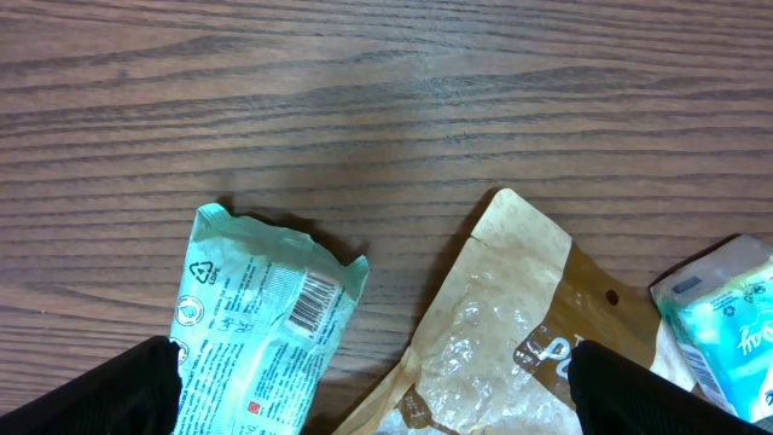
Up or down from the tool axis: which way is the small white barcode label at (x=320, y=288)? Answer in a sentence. Shift down.
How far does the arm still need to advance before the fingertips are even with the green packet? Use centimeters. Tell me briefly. Roughly 6.6 centimetres ahead of the tips.
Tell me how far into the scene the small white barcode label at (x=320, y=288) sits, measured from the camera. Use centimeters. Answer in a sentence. It's 16.8 centimetres away.
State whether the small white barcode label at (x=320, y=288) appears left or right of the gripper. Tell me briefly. Left, that's it.
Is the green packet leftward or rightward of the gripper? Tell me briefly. My answer: left.
